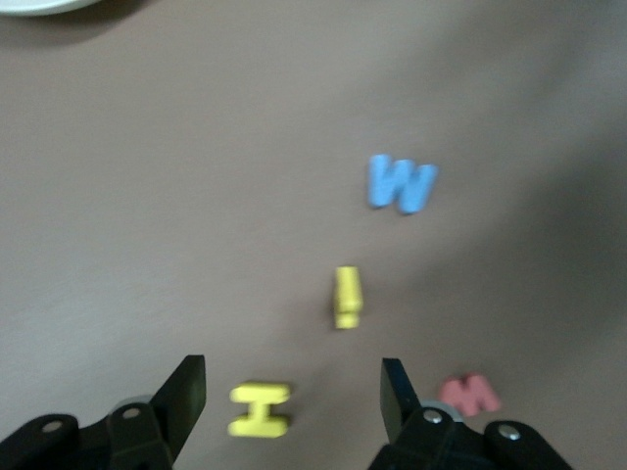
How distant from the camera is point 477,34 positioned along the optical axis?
9.74 inches

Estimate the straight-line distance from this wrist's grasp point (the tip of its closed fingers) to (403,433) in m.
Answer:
0.07

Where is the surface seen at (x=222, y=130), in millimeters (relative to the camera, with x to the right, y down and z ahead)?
(-59, -69, 240)

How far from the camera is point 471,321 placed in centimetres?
24.1

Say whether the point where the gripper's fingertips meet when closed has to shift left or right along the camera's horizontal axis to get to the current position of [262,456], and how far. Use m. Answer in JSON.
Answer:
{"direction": "left", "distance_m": 0.024}

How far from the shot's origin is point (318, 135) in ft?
0.79

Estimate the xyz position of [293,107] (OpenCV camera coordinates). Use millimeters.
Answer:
(-15, -84, 242)

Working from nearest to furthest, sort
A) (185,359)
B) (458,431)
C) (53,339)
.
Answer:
(458,431), (185,359), (53,339)

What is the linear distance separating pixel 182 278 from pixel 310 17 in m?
0.19

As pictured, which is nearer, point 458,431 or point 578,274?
point 458,431

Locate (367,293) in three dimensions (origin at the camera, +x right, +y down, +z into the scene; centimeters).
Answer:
(3.2, 3.4, 24.0)

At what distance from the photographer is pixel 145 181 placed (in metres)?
0.24

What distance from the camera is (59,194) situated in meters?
0.23

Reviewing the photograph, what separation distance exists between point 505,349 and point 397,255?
9.2cm

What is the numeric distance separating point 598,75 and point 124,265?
0.33 metres

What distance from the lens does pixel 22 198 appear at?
0.769ft

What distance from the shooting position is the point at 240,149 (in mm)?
240

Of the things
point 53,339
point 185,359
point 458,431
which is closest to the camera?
point 458,431

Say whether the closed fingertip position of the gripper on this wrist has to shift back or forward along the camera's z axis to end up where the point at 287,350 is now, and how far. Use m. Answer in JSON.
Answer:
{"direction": "forward", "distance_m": 0.073}

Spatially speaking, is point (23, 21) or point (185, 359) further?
point (23, 21)

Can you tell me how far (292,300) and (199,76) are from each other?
0.15 meters

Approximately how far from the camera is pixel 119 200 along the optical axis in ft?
0.78

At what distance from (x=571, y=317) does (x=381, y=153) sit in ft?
0.53

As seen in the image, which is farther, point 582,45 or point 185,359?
point 582,45

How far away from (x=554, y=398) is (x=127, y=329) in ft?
0.90

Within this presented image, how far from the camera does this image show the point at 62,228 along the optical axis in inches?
9.24

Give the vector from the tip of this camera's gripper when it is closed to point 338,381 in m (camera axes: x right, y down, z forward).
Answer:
(0.024, 0.027, 0.073)
